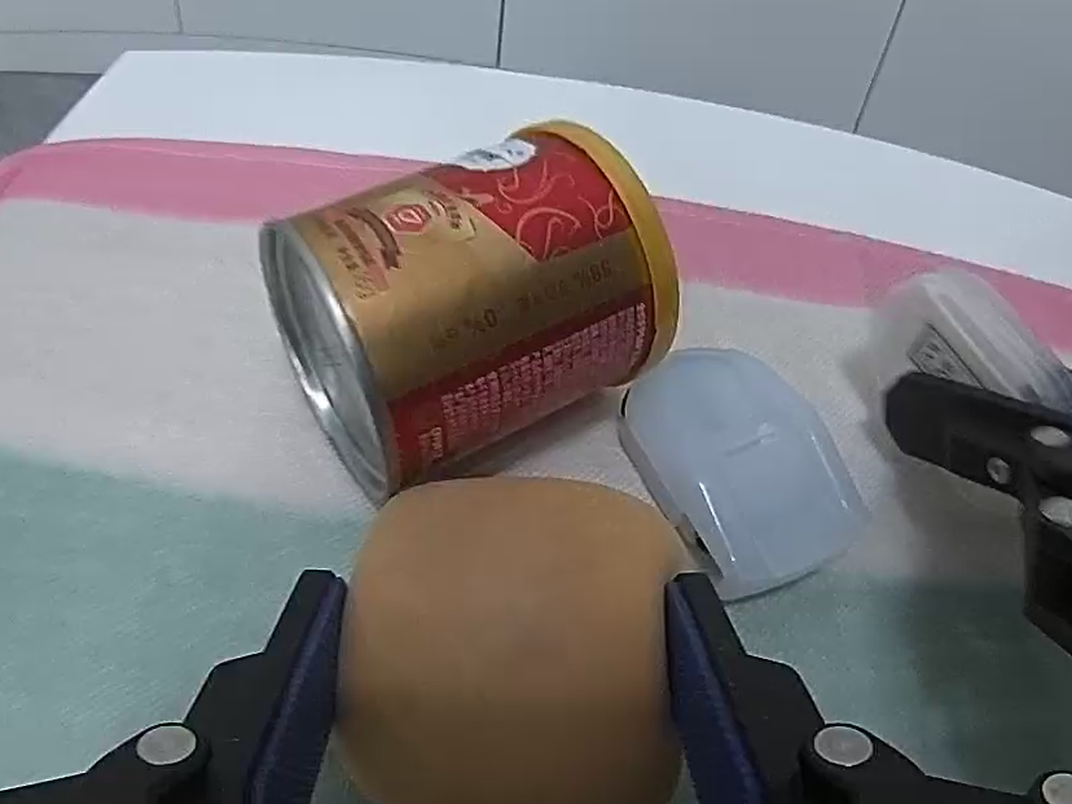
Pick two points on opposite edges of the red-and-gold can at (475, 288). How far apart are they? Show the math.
Physical size ~ 4.8 cm
Endpoints: (430, 166), (526, 424)
Apparent size = sqrt((526 - 430)**2 + (424 - 166)**2) = 275 px
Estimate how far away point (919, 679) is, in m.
0.137
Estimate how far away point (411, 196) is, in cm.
13.1
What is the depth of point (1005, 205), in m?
0.242
